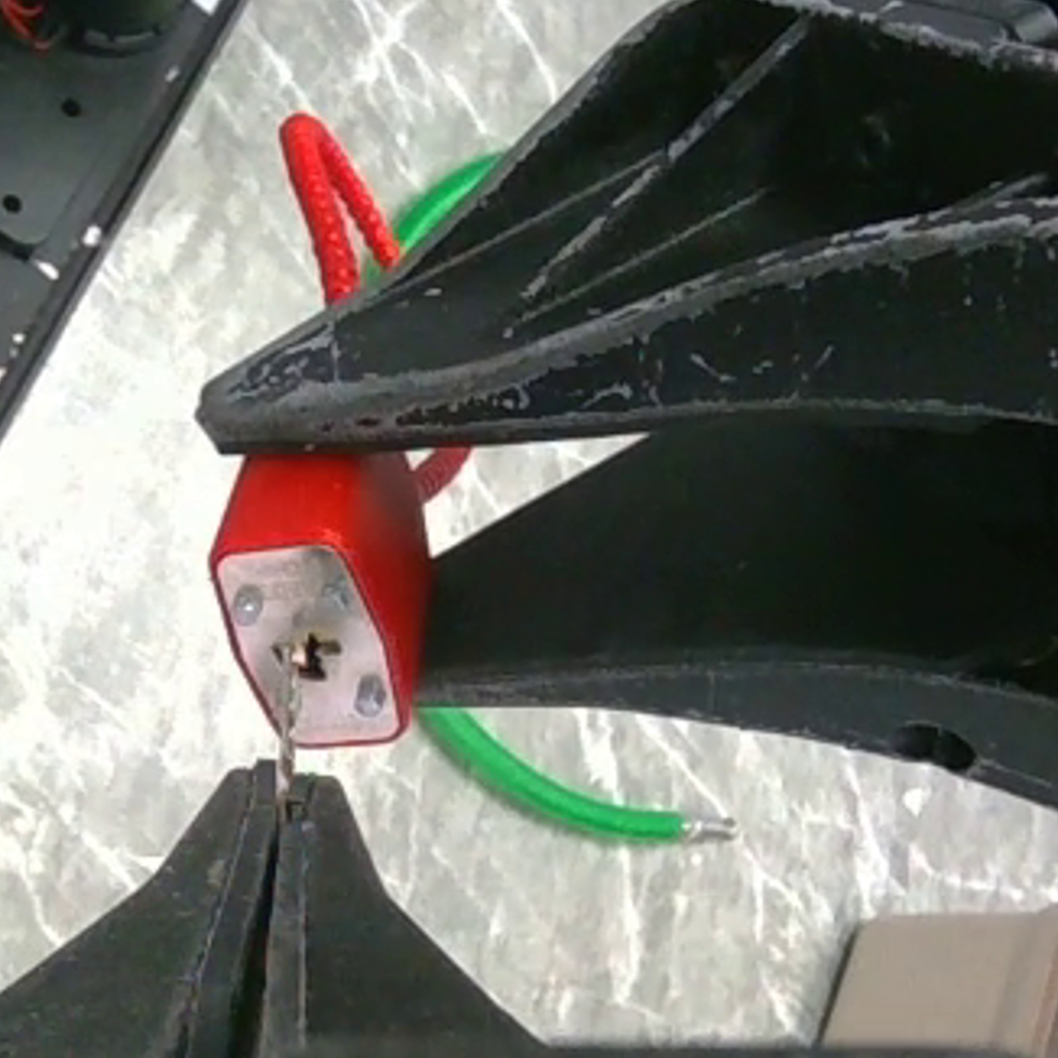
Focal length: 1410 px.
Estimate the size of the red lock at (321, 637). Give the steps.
Physical size: about 3.5 cm
Edge pixels: (321, 455), (321, 744)
Size in pixels = 744 - 455 = 289 px
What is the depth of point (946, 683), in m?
0.146
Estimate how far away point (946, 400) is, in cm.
12.4
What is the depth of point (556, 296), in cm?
15.5
